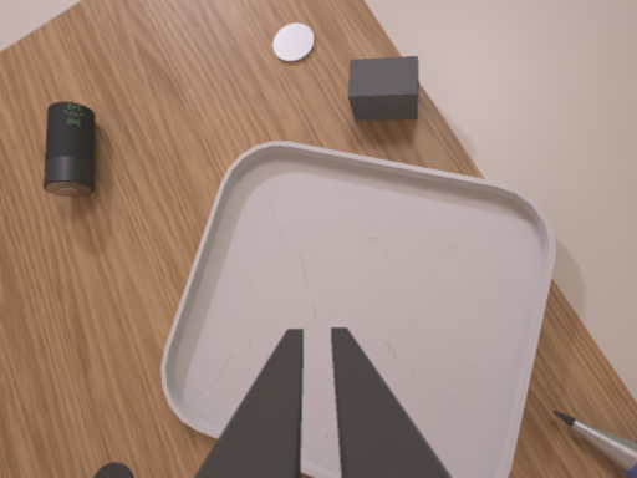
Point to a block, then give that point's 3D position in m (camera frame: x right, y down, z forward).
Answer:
(383,89), at (0.032, -0.073, 0.231)

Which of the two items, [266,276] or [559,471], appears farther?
[266,276]

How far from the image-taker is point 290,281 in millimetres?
243

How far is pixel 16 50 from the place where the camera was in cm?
32.8

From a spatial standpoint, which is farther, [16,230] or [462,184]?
[16,230]

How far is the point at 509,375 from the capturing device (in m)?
0.211

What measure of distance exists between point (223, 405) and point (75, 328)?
0.332ft

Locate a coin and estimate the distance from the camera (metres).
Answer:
[294,42], 0.277 metres

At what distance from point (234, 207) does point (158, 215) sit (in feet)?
0.158

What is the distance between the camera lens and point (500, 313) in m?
0.218

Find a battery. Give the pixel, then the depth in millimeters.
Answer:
(70, 149), 269 millimeters

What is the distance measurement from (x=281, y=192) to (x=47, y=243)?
0.490 feet

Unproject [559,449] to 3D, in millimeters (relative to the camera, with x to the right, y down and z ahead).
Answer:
(103, 91, 203)

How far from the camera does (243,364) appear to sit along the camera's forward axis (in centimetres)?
23.9

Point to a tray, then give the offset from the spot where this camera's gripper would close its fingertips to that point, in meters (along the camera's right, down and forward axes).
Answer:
[378, 275], offset (0.030, -0.010, 0.094)

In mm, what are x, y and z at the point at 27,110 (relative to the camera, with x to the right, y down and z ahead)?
(-193, -85, 313)

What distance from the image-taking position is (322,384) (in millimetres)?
228

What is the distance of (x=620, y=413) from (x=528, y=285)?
0.210ft

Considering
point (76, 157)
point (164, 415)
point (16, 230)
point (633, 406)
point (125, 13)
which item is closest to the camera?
point (633, 406)

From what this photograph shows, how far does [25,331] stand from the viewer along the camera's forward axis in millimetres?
275

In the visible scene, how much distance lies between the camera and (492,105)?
0.245 meters
